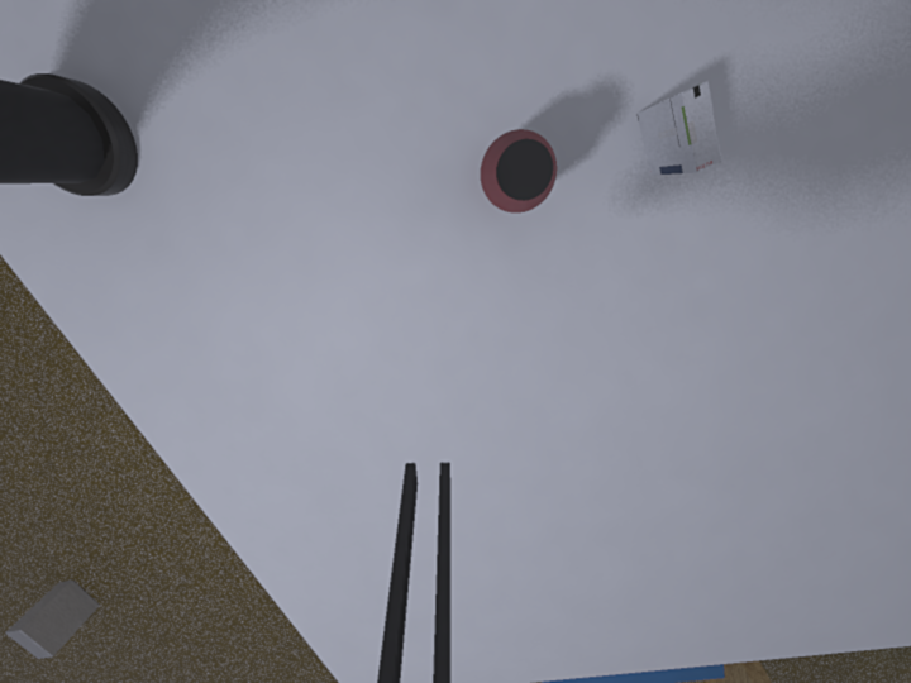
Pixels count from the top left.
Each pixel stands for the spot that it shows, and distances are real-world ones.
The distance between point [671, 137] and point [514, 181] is 138 mm.
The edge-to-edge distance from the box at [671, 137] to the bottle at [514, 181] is 82 mm.
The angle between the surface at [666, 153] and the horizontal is 90°.
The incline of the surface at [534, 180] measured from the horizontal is 0°.
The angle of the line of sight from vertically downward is 24°.
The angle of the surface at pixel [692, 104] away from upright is 89°.
